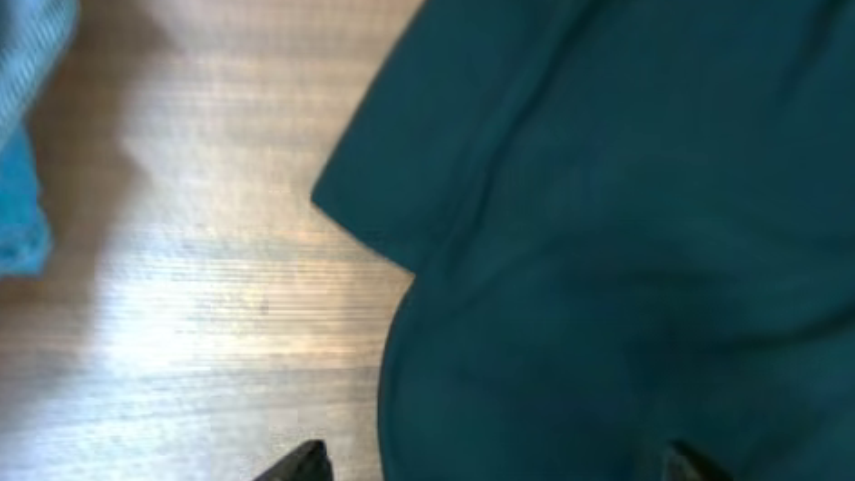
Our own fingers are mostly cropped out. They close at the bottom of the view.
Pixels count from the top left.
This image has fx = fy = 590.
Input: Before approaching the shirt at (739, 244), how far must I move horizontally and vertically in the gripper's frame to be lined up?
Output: right: 5.1 in; down: 2.4 in
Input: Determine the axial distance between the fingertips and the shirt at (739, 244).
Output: approximately 8.8 in
